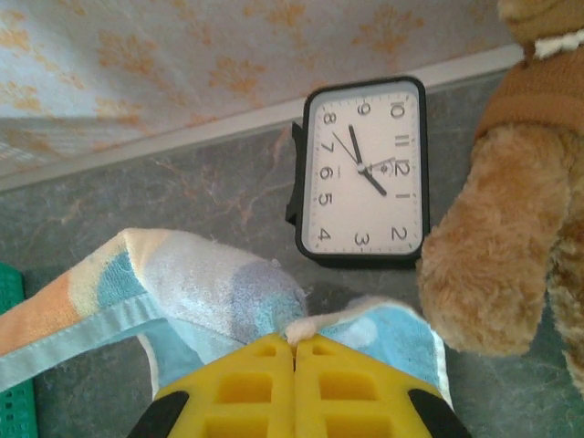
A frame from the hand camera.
(1) The towel at column 210, row 283 or the black clock at column 365, row 169: which one is farther away from the camera?
[A] the towel
[B] the black clock
Solution: B
(2) Determine whether point column 276, row 377 or point column 216, row 181 is closer to the camera.
[A] point column 276, row 377
[B] point column 216, row 181
Solution: A
(3) Estimate the distance from the camera to point column 492, row 56.
[A] 7.6 cm
[B] 30.8 cm
[C] 15.3 cm
Solution: B
